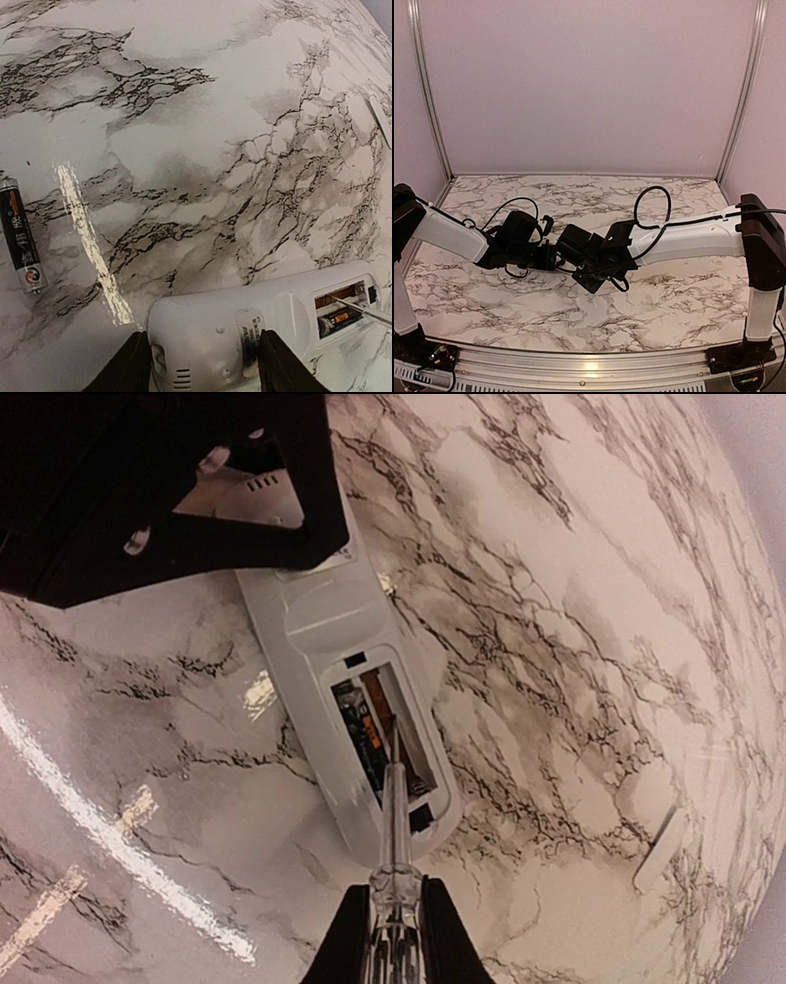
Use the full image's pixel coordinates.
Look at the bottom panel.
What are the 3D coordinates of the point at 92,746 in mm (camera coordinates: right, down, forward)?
(-95, 20, 115)

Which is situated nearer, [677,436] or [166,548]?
[166,548]

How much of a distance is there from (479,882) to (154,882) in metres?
0.132

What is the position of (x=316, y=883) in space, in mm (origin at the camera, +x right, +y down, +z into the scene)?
(-25, 72, 143)

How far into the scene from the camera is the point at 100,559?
62 millimetres

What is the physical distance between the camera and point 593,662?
0.640 feet

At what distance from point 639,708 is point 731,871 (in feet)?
0.854

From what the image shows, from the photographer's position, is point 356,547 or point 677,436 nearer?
point 356,547

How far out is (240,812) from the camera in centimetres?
13.4

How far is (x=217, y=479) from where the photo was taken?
0.130 m

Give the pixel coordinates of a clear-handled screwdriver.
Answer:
[394,824]

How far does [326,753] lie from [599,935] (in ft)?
0.694

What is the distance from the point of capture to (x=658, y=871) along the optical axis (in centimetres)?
22.2

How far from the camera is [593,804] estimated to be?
0.641 ft

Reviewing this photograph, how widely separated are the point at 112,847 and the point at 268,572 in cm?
10.5

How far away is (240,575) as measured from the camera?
12.3 cm

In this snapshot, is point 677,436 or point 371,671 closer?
point 371,671

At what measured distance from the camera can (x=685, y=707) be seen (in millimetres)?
232
